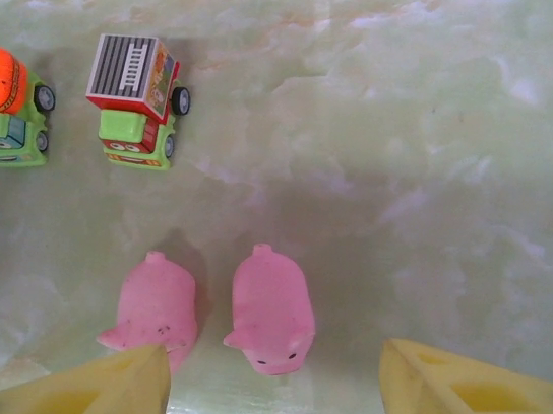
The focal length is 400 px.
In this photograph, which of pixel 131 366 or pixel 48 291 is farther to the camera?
pixel 48 291

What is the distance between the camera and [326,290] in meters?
0.167

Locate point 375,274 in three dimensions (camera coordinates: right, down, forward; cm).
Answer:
(4.1, 2.8, 16.5)

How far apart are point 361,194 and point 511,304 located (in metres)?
0.073

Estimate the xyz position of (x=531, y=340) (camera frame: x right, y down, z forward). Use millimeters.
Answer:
(98, 52, 154)

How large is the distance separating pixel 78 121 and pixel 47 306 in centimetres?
9.2

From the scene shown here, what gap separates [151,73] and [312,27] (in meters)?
0.081

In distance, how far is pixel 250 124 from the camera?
18.4cm

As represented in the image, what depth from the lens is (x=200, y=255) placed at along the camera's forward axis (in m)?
0.177

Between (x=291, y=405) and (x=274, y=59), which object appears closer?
(x=291, y=405)

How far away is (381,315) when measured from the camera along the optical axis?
162mm

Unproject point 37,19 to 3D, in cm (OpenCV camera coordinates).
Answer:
(-13.1, -10.3, 21.2)

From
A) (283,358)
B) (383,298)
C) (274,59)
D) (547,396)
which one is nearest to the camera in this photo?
(547,396)

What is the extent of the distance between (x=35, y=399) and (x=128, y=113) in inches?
4.71

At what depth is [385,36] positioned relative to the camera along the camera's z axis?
184 mm

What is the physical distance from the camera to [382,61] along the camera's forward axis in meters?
0.182

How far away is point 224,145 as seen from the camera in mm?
184

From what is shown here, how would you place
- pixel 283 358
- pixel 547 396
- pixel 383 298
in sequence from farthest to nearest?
1. pixel 383 298
2. pixel 283 358
3. pixel 547 396

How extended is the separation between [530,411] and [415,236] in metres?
0.106

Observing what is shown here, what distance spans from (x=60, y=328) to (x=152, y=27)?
0.506ft

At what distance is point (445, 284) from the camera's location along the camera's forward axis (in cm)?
16.1

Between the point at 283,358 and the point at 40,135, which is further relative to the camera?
the point at 40,135

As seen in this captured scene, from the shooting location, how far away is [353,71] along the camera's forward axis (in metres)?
0.182
